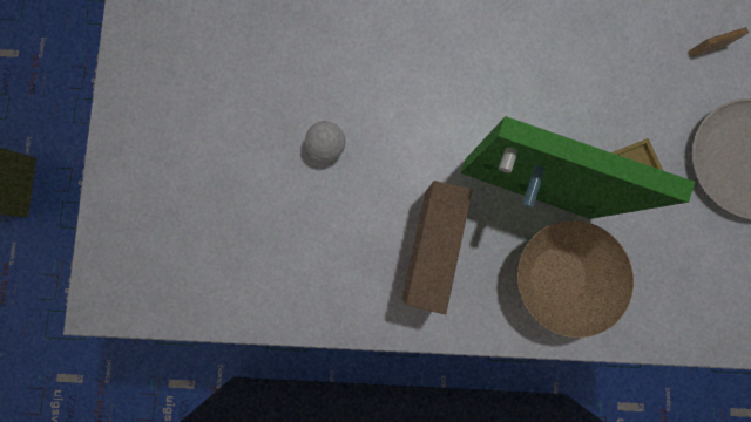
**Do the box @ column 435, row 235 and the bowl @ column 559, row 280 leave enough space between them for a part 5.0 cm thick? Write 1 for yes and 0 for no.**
1

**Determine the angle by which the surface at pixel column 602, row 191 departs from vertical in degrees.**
0

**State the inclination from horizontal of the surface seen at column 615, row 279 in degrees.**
56

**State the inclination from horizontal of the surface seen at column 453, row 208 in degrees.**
0

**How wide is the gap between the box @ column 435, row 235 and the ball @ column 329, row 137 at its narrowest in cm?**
13.2

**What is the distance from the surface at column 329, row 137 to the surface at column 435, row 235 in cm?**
19.7

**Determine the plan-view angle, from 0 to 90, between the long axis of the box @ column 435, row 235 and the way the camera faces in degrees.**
13

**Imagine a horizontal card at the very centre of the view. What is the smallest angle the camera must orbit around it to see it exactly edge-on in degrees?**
84

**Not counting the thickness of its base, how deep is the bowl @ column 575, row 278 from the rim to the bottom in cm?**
5.2

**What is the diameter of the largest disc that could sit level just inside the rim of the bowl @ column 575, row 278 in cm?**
15.0

